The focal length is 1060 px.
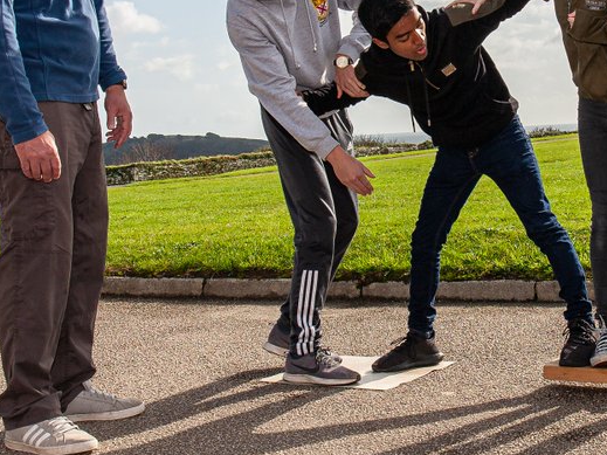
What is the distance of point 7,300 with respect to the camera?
453 cm

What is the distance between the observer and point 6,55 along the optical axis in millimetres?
4269

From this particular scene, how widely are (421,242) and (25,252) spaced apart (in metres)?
2.00

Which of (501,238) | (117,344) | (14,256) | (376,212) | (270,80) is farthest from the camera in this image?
(376,212)

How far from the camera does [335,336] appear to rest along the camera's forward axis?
659 cm

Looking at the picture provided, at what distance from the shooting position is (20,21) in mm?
4524

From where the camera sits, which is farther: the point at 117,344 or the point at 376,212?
the point at 376,212

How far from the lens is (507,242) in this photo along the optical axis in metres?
8.46

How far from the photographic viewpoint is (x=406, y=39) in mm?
4921

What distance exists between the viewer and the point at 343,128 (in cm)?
563

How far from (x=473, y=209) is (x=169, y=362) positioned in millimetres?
6261

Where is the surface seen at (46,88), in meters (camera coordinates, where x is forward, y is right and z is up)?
(4.54, -1.10, 0.60)

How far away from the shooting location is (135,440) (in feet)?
15.1

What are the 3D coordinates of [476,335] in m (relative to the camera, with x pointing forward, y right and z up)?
(6.21, 1.00, -0.62)

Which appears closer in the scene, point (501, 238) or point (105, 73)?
point (105, 73)

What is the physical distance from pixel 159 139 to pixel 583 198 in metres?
67.8

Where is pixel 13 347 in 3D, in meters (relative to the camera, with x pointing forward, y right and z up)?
(4.52, -1.21, -0.50)

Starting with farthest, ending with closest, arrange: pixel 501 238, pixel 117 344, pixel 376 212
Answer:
pixel 376 212 > pixel 501 238 > pixel 117 344

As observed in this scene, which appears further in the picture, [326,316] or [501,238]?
[501,238]

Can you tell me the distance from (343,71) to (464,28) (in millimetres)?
644

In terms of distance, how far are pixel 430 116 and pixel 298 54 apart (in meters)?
0.78

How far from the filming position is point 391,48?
5.01 meters

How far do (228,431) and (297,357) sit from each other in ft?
2.87
